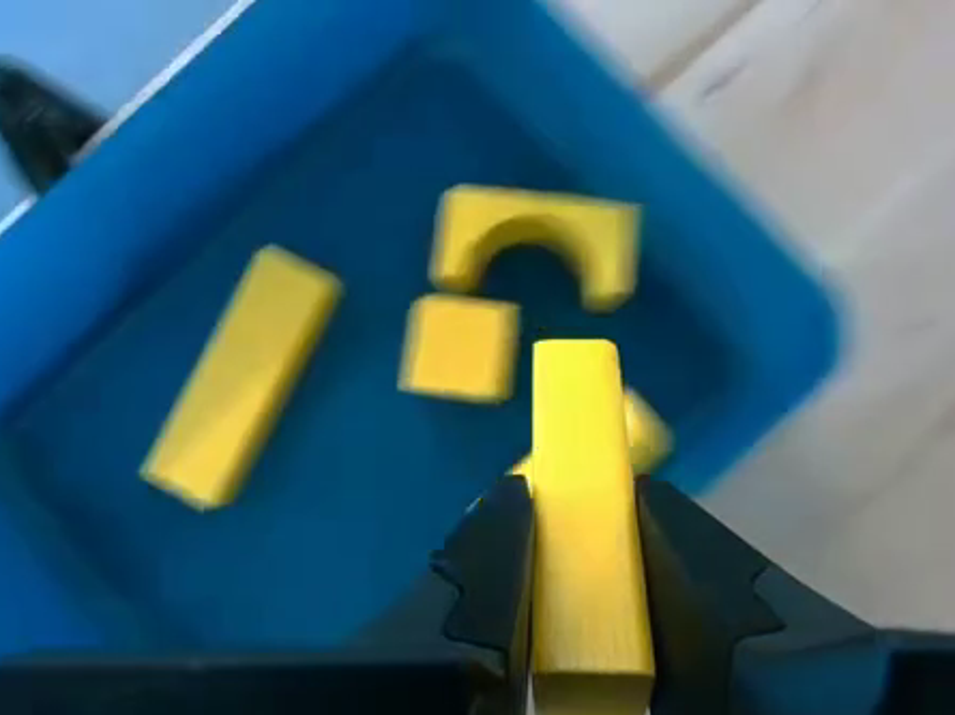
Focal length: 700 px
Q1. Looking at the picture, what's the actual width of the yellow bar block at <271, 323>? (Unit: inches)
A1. 1.3 inches

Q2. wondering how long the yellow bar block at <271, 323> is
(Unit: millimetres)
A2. 93 millimetres

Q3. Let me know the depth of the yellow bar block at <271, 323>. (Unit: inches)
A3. 9.6 inches

